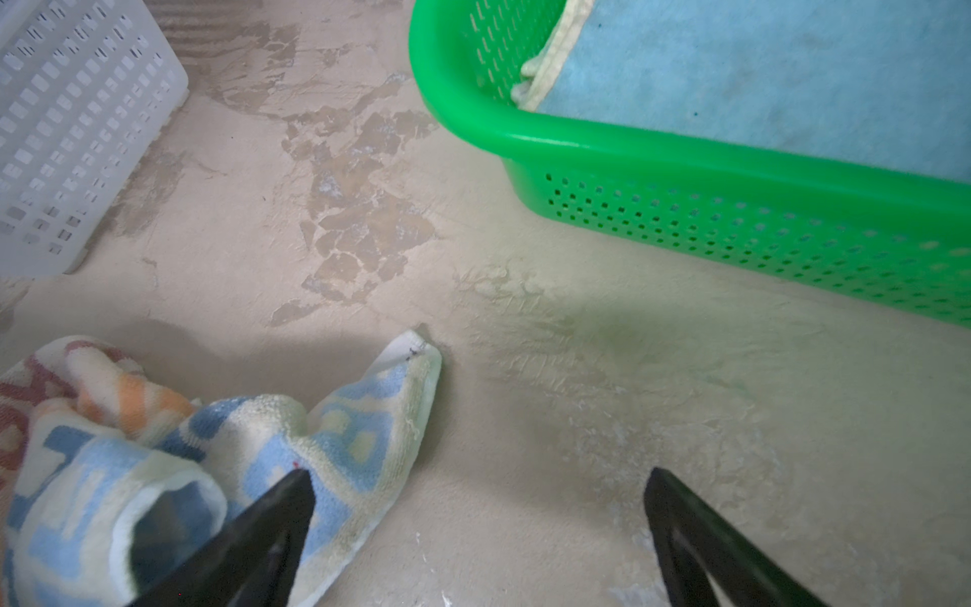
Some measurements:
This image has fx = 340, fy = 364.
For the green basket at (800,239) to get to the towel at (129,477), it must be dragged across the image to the left.
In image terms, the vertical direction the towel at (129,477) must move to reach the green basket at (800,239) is up.
